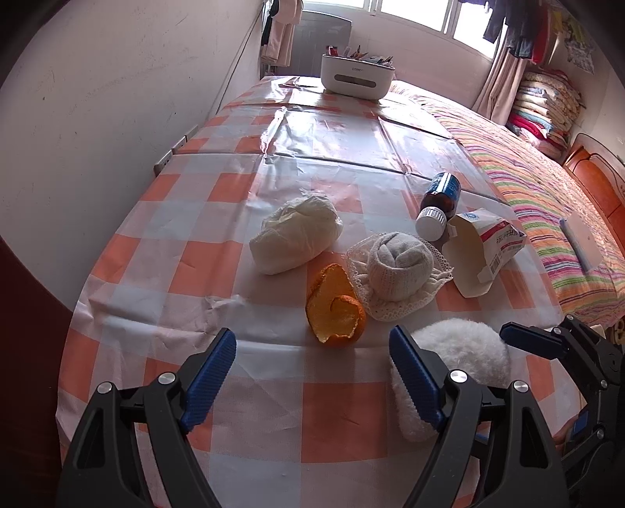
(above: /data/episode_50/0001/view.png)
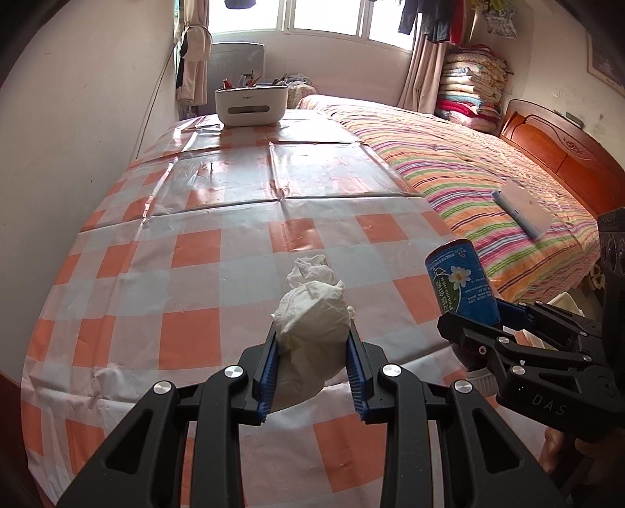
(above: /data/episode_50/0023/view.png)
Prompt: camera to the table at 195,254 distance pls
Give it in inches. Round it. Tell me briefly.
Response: About 9 inches from the camera.

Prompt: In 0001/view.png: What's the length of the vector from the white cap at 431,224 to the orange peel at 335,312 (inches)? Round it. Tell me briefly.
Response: About 5 inches apart.

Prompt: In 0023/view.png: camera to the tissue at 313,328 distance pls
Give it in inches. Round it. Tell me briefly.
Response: Roughly 4 inches.

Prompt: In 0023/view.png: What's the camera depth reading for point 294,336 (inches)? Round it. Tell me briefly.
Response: Looks like 4 inches.

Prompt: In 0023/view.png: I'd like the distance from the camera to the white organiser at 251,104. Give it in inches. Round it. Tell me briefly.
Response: Maybe 20 inches.

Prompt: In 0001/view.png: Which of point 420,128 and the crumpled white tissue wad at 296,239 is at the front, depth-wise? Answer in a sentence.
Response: The crumpled white tissue wad at 296,239 is closer.

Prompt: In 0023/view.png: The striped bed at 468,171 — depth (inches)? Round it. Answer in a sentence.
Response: I'd say 20 inches.

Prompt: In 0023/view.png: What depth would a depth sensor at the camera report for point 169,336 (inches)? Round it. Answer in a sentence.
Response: It's about 7 inches away.

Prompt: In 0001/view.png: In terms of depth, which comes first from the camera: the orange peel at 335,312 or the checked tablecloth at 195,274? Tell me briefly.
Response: The orange peel, I think.

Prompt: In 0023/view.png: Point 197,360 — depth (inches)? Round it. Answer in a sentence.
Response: It's roughly 6 inches from the lens.

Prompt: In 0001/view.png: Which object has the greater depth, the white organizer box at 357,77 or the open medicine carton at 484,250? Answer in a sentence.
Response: The white organizer box sits farther back.

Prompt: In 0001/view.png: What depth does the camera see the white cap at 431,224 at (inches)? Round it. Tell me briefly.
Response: Somewhere near 8 inches.

